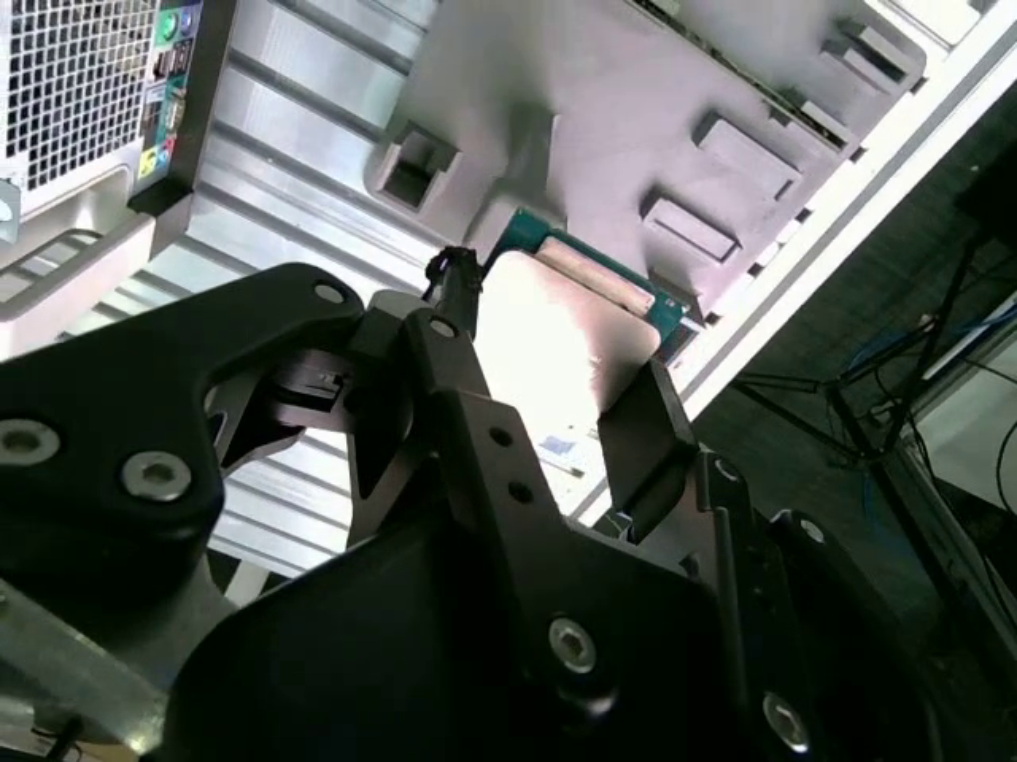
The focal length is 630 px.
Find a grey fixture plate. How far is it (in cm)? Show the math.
Location: (669, 162)
Edge pixels: (420, 53), (833, 171)
Apparent size = √((833 − 420)² + (171 − 53)²) = 430 px
True size ≈ 22.3 cm
Distance = focal length × true size ÷ apparent size = 630 × 22.3 ÷ 430 = 32.7 cm
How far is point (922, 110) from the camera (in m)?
0.317
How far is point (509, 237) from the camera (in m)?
0.137
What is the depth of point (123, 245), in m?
0.301
